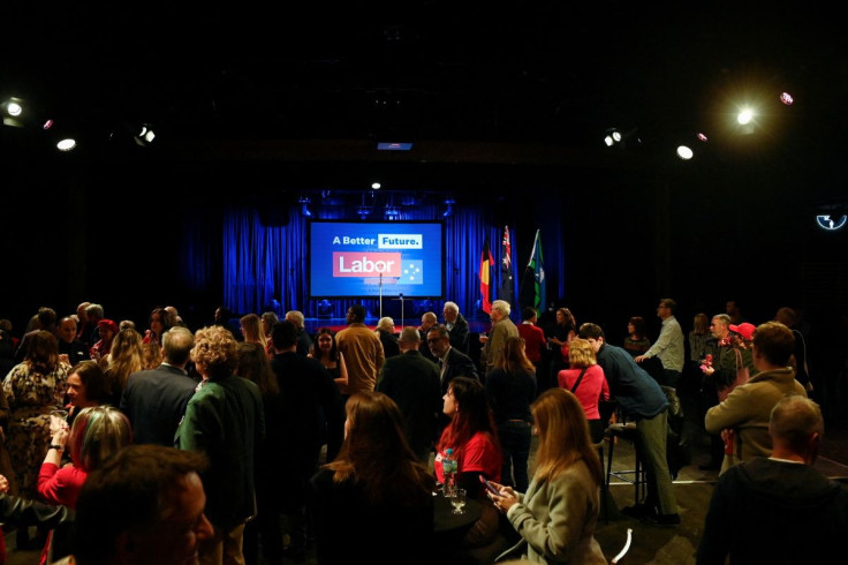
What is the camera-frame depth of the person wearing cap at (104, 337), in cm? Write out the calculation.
Opposite edges: (110, 319), (94, 359)
True size across the line of sight ≈ 38.8 cm
Size in pixels = √((110 - 94)² + (359 - 319)²) = 43 px
Focal length ≈ 670 px
Distance from the camera = focal length × true size / size in pixels = 670 × 38.8 / 43 = 604.6 cm
